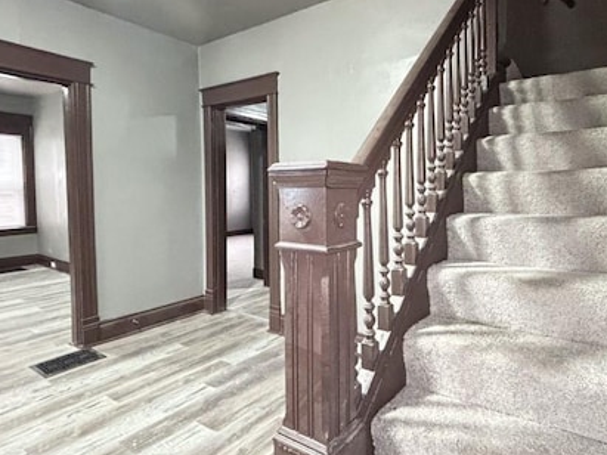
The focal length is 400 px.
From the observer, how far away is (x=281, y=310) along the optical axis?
320 cm

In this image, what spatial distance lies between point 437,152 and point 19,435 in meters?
2.35

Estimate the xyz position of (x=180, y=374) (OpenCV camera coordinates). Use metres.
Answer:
(-0.74, 0.91, 2.60)

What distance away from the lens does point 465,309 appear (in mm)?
1413

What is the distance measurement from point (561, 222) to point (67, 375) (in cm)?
287

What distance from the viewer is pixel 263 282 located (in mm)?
5060

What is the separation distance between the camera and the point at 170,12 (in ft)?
9.83

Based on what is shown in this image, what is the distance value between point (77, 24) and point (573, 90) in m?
3.28

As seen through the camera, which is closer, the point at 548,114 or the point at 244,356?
the point at 548,114

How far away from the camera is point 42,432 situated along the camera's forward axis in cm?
207

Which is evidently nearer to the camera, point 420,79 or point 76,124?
point 420,79

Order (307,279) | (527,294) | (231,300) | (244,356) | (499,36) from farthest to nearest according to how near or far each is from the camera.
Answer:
(231,300) > (244,356) > (499,36) > (527,294) > (307,279)

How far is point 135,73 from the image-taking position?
3296 mm

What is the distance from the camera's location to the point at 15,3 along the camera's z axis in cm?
270

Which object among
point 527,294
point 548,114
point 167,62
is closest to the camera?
point 527,294

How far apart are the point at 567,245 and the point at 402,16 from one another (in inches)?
70.0

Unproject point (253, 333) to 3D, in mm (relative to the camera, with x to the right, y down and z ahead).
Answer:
(-382, 842, 3299)

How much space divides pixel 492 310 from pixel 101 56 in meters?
3.20

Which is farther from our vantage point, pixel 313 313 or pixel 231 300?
pixel 231 300

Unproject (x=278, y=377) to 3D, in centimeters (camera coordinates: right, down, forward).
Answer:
(-14, 91, 250)

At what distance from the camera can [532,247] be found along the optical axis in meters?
1.44

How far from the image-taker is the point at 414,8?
2351mm

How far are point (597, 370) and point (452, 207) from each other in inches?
33.4
